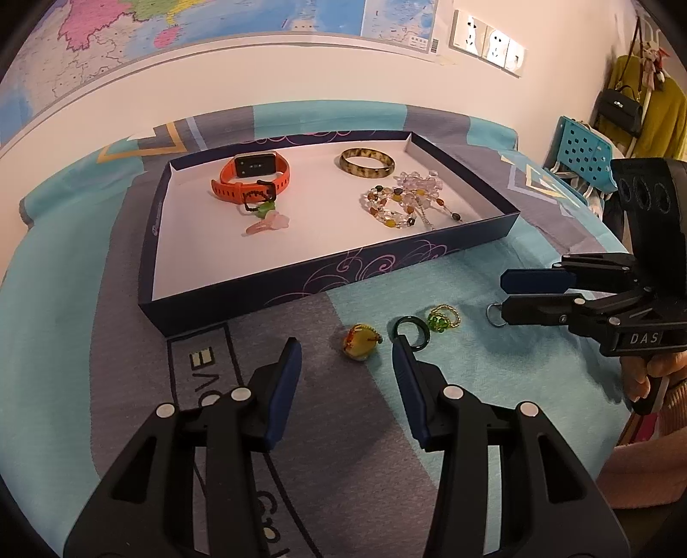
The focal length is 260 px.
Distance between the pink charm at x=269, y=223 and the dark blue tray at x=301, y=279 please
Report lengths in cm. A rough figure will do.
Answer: Somewhere around 7 cm.
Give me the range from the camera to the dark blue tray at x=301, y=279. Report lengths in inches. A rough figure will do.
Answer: 6 in or so.
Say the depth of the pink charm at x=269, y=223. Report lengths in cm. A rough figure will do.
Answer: Maybe 19 cm.
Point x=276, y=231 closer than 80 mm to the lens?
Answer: no
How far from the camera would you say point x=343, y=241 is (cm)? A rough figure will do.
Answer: 19 cm or so.
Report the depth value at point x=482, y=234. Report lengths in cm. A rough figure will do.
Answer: Somewhere near 20 cm.
